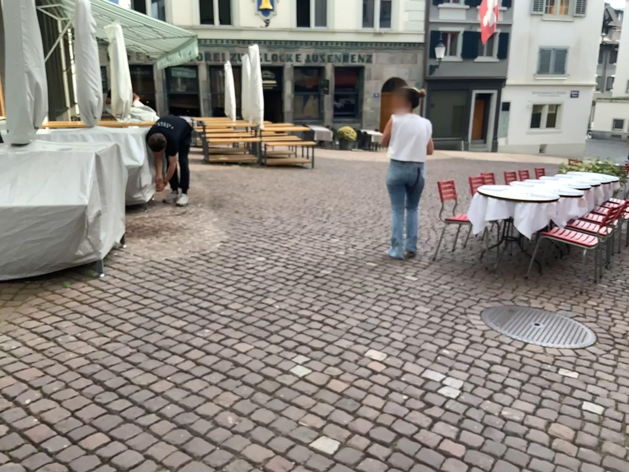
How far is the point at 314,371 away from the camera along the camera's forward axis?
2768 millimetres

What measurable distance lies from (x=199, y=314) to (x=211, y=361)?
0.63 m

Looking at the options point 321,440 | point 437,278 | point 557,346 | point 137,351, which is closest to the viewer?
point 321,440

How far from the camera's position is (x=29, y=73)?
385cm

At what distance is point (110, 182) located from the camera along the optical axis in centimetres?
425

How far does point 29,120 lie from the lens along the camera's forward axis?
3945 mm

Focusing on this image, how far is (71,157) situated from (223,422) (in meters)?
2.64

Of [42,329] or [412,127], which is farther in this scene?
[412,127]

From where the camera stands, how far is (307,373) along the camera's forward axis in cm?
273

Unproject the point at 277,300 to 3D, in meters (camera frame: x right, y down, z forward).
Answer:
(-0.22, 0.45, 3.72)

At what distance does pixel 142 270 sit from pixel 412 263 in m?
2.39

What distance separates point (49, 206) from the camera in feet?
11.5

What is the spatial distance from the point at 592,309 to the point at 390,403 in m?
2.40

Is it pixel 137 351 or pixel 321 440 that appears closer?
pixel 321 440

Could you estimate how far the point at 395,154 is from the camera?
4.82 metres

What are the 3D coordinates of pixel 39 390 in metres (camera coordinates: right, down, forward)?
(-1.23, 0.70, 2.40)

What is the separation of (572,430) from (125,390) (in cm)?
205

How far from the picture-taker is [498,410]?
8.25 ft

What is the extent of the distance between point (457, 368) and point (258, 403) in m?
1.16

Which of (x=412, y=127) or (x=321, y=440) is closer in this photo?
(x=321, y=440)

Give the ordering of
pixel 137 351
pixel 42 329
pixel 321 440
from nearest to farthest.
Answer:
pixel 321 440
pixel 137 351
pixel 42 329

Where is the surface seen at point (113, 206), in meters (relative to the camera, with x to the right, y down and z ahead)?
(-1.60, -0.24, 4.31)

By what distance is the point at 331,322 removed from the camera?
341 centimetres
